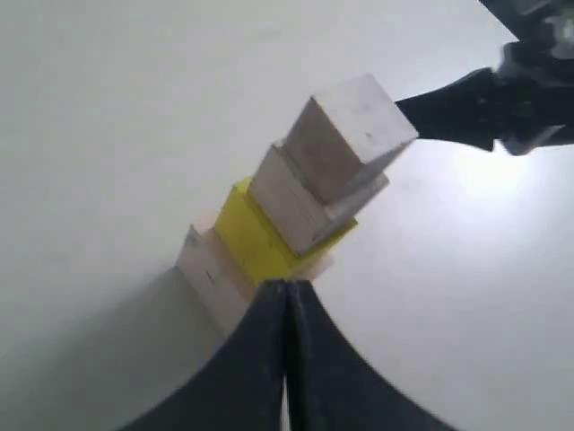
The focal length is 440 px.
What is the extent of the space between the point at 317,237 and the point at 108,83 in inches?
12.08

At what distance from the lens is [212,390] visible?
0.224ft

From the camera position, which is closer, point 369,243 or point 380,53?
point 369,243

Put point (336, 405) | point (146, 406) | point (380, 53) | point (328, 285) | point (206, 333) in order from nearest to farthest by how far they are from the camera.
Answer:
point (336, 405)
point (146, 406)
point (206, 333)
point (328, 285)
point (380, 53)

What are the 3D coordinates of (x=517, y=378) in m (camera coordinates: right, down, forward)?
(0.224, 0.176, 0.431)

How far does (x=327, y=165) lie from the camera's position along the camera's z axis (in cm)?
20.3

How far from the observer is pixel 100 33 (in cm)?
46.1

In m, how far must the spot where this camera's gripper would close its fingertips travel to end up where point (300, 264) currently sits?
0.14

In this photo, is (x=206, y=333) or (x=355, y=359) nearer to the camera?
(x=355, y=359)

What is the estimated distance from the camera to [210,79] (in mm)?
482

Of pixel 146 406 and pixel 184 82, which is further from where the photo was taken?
pixel 184 82

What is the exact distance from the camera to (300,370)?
0.08 meters

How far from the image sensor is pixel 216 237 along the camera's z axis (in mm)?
306

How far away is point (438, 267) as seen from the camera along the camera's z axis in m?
0.47

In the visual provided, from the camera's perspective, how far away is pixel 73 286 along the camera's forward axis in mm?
336

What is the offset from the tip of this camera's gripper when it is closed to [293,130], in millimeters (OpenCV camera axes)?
(2, -63, 91)

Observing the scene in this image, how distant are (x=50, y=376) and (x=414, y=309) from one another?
312mm

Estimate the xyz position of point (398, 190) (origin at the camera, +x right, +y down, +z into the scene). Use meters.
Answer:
(0.128, -0.005, 0.499)

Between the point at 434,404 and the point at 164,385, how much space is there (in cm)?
23.1

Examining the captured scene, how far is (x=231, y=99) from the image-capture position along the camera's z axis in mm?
479

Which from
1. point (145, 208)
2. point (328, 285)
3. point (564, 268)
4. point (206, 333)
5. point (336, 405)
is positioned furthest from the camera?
point (564, 268)

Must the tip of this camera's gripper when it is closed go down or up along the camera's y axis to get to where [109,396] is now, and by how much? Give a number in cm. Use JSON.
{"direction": "down", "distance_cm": 10.8}

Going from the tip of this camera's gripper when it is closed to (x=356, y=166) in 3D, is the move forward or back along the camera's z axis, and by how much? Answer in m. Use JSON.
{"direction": "forward", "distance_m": 0.071}

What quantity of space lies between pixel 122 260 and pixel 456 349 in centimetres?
31.6

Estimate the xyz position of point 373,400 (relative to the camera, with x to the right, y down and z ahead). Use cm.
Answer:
(1.3, 3.1, 6.7)

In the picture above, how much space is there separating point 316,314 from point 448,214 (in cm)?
45.0

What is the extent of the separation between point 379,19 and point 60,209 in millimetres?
513
